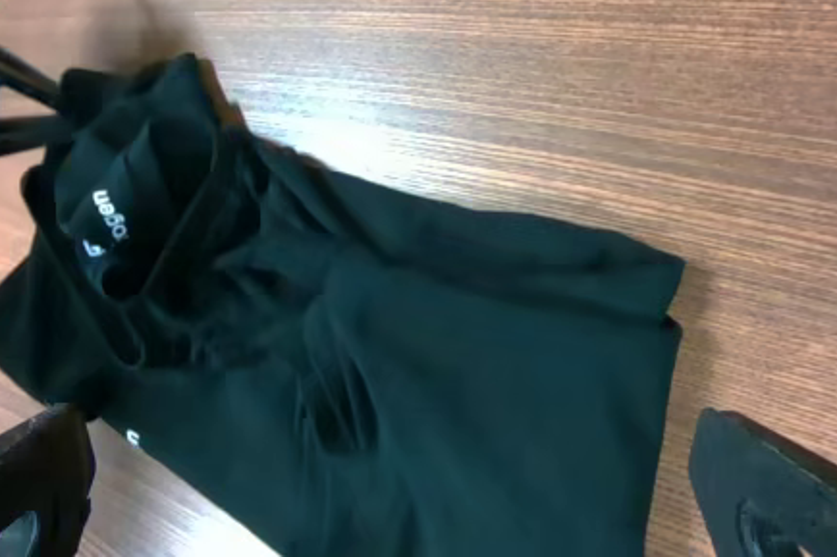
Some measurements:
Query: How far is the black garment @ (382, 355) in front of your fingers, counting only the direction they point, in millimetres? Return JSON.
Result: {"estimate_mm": 146}
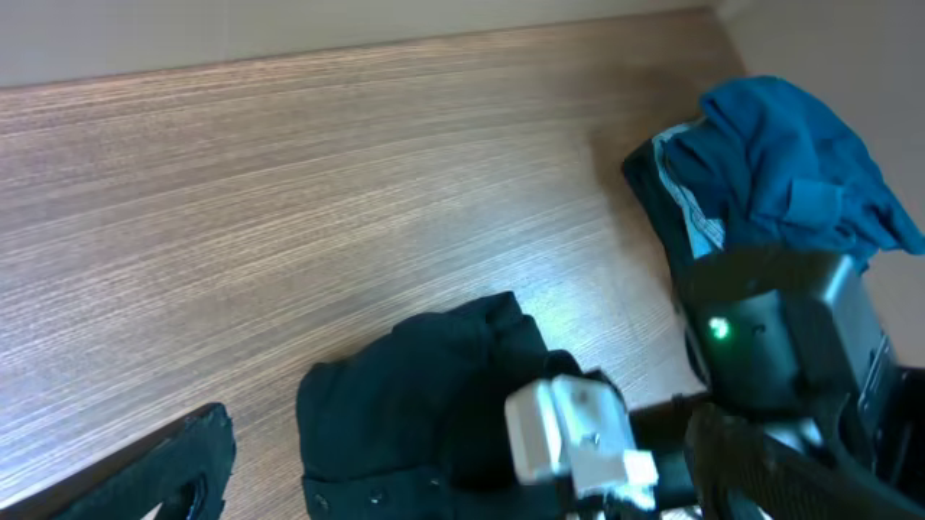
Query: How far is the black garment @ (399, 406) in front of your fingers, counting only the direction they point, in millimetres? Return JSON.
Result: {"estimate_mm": 178}
